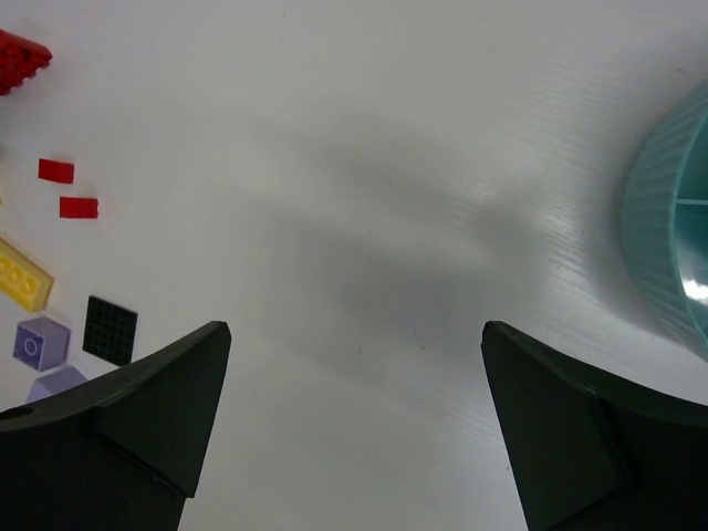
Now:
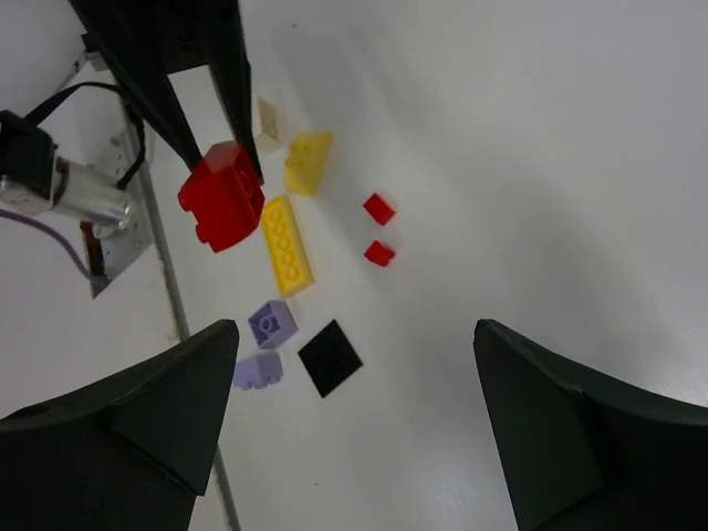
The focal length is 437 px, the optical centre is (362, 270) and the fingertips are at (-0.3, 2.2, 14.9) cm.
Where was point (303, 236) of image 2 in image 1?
[18, 246]
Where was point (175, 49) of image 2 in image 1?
out of view
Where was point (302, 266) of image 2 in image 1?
[32, 273]
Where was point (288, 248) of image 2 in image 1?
[9, 267]
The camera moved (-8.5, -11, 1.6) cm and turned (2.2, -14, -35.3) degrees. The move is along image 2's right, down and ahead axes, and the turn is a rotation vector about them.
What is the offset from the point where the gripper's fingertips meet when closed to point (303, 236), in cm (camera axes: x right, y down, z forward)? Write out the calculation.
In image 1: (18, 246)
Lens distortion: small
Corrected for the turn = (18, 246) rotated by (-2.2, 14, 35.3) degrees = (221, 125)
Disparity in y = 125 − 236 = -111 px
Pixels from centre = 125 − 270 = -145 px
Depth = (focal length × move down − pixels from centre × move ahead) / disparity = (437 × (-11) − (-145) × 1.6) / (-111) = (-4807 − (-232)) / (-111) = -4575 / (-111) = 41.2 cm
Right of the camera = (x − centre x) × depth / focal length = (303 − 362) × 41.2 / 437 = -5.6 cm
Down from the camera = (y − centre y) × depth / focal length = (236 − 270) × 41.2 / 437 = -3.2 cm
From the fingertips = (right, down, depth) − fingertips = (-5.6, -3.2, 41.2) − (-0.3, 2.2, 14.9) = (-5.3, -5.4, 26.3) cm
If I closed now, would that point be between the fingertips? no
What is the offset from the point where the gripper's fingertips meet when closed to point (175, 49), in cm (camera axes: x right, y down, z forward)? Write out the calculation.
In image 1: out of view, so can't triangulate
Depth ≈ 22.4 cm
Right of the camera ≈ -9.7 cm
Down from the camera ≈ -11.5 cm
From the fingertips = (right, down, depth) − fingertips = (-9.7, -11.5, 22.4) − (-0.3, 2.2, 14.9) = (-9.4, -13.7, 7.5) cm
If I closed now, would that point be between the fingertips? no
